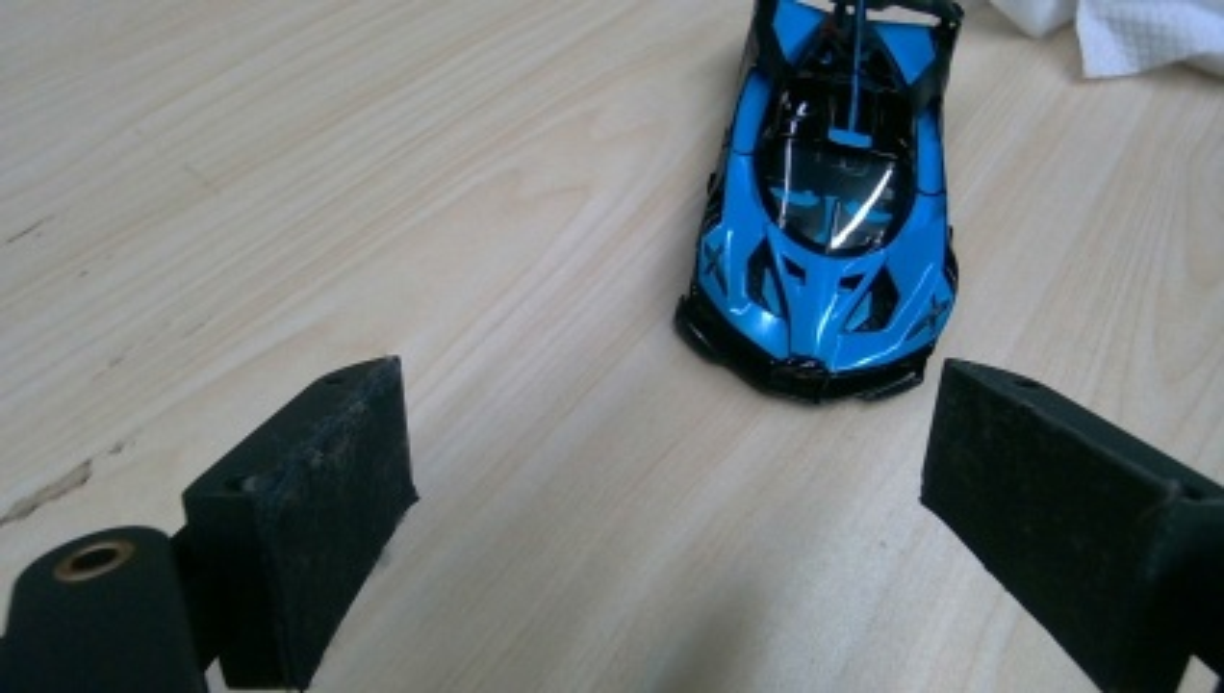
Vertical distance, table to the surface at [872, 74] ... 29 mm
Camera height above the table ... 146 mm
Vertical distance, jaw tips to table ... 45 mm
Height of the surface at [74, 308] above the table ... 0 mm
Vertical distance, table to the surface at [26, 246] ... 0 mm
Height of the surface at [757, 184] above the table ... 25 mm
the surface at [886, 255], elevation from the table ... 23 mm
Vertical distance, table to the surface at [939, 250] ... 25 mm
